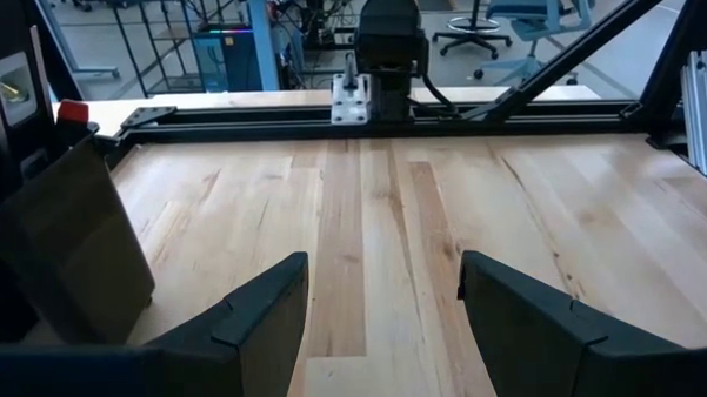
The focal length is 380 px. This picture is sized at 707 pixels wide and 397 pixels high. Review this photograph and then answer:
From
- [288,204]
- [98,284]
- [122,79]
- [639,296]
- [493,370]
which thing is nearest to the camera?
[493,370]

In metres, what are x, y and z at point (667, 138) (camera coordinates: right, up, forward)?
(0.413, 0.080, 0.494)

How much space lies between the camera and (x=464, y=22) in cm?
340.5

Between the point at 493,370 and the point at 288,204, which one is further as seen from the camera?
the point at 288,204

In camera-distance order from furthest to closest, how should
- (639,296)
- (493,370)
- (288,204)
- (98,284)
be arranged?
(288,204)
(639,296)
(98,284)
(493,370)

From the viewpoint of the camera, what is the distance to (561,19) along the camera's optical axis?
2.313 metres

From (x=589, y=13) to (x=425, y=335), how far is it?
2679 millimetres

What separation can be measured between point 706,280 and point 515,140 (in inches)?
10.28

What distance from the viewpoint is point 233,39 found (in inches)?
82.37

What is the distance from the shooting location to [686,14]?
1.448ft

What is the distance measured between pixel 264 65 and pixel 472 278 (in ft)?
7.009

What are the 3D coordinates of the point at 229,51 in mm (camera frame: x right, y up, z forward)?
(-693, 828, 2143)

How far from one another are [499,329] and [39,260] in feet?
0.690

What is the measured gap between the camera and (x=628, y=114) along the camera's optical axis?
516 mm

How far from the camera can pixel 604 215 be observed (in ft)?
1.275

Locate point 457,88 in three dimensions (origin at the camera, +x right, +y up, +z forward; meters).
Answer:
(0.176, 0.187, 0.649)

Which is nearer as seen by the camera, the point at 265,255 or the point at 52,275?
the point at 52,275

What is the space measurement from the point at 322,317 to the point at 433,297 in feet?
0.302

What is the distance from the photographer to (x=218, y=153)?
1.679ft

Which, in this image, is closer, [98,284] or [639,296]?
[98,284]

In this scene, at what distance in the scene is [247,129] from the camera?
53.0 cm

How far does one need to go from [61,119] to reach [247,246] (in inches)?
7.50

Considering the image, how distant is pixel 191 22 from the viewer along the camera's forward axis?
7.536 ft
